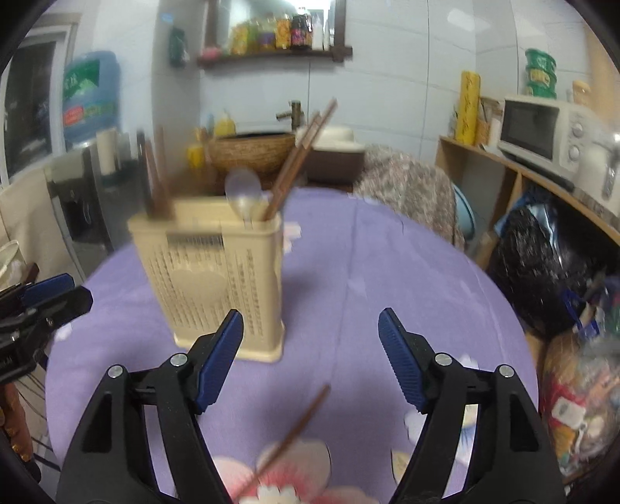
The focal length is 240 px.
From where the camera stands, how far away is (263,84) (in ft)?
3.134

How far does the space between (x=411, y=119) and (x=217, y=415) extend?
1306 millimetres

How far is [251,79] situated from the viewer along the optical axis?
3.086ft

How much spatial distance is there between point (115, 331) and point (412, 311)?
16.71 inches

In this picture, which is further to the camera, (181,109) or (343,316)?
(181,109)

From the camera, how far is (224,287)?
0.623ft

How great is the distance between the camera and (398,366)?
0.083 m

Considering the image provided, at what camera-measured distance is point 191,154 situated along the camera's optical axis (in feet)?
3.242

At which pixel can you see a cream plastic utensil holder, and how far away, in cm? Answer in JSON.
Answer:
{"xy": [217, 279], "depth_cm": 18.6}

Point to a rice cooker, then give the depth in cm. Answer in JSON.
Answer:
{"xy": [337, 155], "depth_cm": 67.8}

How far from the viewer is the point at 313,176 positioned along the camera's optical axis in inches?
29.47

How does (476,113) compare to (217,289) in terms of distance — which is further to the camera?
(476,113)

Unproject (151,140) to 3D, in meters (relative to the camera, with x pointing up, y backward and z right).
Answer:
(0.450, -0.744, -0.657)

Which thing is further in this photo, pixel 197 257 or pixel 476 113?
pixel 476 113

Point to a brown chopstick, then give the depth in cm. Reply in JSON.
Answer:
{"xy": [291, 434], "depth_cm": 17.1}

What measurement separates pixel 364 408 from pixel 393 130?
3.917ft

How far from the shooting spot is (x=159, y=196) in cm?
20.8

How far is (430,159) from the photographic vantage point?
109.9 centimetres

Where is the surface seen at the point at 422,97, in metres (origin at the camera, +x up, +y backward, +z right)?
(0.767, -0.925, 0.561)

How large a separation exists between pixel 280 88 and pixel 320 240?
0.944m

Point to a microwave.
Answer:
(543, 132)
